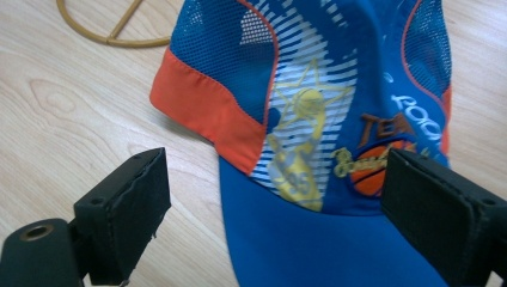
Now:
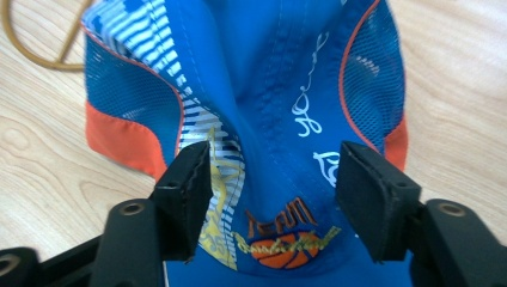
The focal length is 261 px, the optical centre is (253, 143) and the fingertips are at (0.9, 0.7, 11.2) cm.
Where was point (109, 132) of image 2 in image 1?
[181, 84]
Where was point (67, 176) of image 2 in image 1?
[114, 139]
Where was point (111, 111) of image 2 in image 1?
[191, 62]
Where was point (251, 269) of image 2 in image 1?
[339, 204]
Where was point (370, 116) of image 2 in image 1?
[426, 77]
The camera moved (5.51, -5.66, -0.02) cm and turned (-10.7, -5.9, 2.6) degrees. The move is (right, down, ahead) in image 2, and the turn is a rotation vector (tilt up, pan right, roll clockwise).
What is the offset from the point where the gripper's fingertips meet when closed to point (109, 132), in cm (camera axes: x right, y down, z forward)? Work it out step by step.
In image 1: (181, 84)
Lens distortion: small
Without the rotation = (181, 84) rotated by (10.7, 5.9, -2.6) degrees = (202, 35)
Shift in y = 35 - 132 = -97 px
Pixels from centre = 35 - 143 = -108 px
Depth = (focal length · move down - pixels from centre · move ahead) / shift = (261 · (-5.66) - (-108) · (-0.02)) / (-97) = (-1477.26 - 2.16) / (-97) = -1479.42 / (-97) = 15.3 cm
Right of the camera = (x - centre x) · depth / focal length = (109 - 253) · 15.3 / 261 = -8.4 cm
Down from the camera = (y - centre y) · depth / focal length = (132 - 143) · 15.3 / 261 = -0.6 cm
From the fingertips = (right, down, depth) - fingertips = (-8.4, -0.6, 15.3) - (0.9, 0.7, 11.2) = (-9.3, -1.3, 4.1) cm
Would closing now pinch that exact spot? no
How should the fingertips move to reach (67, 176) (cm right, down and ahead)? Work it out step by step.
In image 1: (114, 139)
Lens distortion: small
Without the rotation = (114, 139) rotated by (10.7, 5.9, -2.6) degrees = (144, 96)
Shift in y = 96 - 176 = -80 px
Pixels from centre = 96 - 143 = -47 px
Depth = (focal length · move down - pixels from centre · move ahead) / shift = (261 · (-5.66) - (-47) · (-0.02)) / (-80) = (-1477.26 - 0.94) / (-80) = -1478.2 / (-80) = 18.5 cm
Right of the camera = (x - centre x) · depth / focal length = (67 - 253) · 18.5 / 261 = -13.2 cm
Down from the camera = (y - centre y) · depth / focal length = (176 - 143) · 18.5 / 261 = 2.3 cm
From the fingertips = (right, down, depth) - fingertips = (-13.2, 2.3, 18.5) - (0.9, 0.7, 11.2) = (-14.1, 1.6, 7.3) cm
Would closing now pinch that exact spot? no
